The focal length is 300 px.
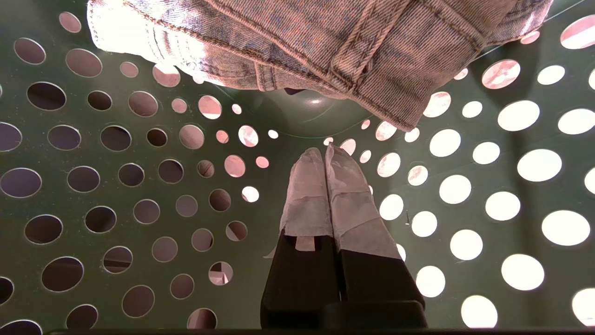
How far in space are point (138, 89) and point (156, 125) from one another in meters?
0.026

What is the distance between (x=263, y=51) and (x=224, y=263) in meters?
0.137

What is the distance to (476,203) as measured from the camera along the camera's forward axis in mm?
145

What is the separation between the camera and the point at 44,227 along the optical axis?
5.74 inches

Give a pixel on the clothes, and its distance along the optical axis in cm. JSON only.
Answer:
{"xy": [320, 51], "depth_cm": 10.5}

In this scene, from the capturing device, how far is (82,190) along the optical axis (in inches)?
6.29

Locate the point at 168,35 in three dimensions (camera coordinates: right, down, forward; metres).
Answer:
(-0.069, -0.070, 0.158)

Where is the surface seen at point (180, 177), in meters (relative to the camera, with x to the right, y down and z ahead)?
(-0.079, 0.007, 0.199)

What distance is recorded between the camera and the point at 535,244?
0.395ft

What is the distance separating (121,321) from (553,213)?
0.688ft

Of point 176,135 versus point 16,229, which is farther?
point 176,135

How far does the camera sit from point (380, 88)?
0.350ft

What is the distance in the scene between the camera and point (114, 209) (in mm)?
168

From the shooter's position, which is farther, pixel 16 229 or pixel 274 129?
pixel 274 129

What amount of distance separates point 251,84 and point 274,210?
100 millimetres

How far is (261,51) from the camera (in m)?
0.140

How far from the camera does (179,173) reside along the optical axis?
0.199 m

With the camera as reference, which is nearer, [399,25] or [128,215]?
[399,25]
